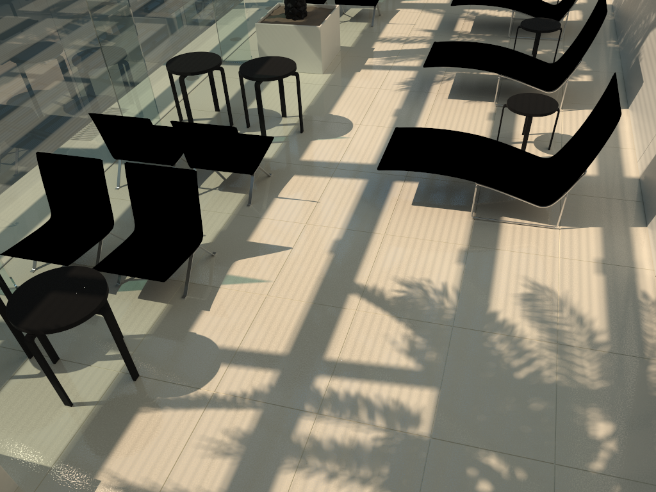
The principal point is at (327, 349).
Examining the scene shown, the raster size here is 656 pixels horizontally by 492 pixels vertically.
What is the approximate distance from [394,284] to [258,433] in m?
1.92

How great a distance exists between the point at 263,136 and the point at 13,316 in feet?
11.9

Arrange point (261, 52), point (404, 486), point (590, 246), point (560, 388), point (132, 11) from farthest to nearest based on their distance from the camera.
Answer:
point (261, 52) > point (132, 11) > point (590, 246) > point (560, 388) > point (404, 486)

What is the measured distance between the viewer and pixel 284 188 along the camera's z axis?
6.19 m

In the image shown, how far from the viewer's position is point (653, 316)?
15.1 feet

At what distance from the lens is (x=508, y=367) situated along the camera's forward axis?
4.28m

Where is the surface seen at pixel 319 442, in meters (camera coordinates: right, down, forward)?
(-0.06, 0.64, 3.89)

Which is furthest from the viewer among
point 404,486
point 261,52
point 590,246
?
point 261,52

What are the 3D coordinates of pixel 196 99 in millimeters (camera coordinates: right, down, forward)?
(-1859, -3553, 7927)

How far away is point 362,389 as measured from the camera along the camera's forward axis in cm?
420

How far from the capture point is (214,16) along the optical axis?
27.5ft

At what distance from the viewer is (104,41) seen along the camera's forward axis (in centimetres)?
613

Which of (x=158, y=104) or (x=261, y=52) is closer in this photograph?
(x=158, y=104)

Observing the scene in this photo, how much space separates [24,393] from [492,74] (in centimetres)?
743

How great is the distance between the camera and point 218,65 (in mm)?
6746

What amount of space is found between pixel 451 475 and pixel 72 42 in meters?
5.69

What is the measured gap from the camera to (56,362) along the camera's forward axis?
178 inches

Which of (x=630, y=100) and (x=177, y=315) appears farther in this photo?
(x=630, y=100)

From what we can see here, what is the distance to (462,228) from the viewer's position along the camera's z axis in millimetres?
5536

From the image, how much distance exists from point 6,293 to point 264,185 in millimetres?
2881

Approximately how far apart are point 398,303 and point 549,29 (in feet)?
18.4

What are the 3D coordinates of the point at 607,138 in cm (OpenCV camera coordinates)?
(237, -179, 472)

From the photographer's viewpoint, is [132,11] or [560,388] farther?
[132,11]
